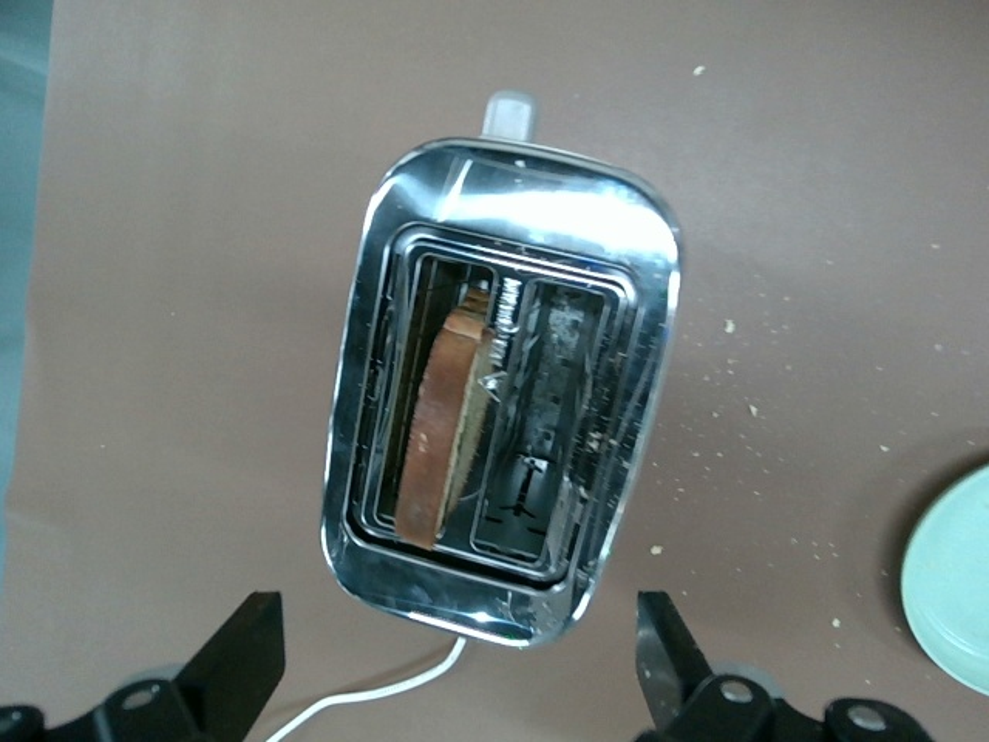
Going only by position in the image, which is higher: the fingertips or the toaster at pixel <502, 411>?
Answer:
the toaster at pixel <502, 411>
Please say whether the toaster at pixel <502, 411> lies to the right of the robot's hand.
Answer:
yes
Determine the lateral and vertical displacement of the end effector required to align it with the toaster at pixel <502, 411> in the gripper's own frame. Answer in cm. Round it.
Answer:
1 right, then 3 up
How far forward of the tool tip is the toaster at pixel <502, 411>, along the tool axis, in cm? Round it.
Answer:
14
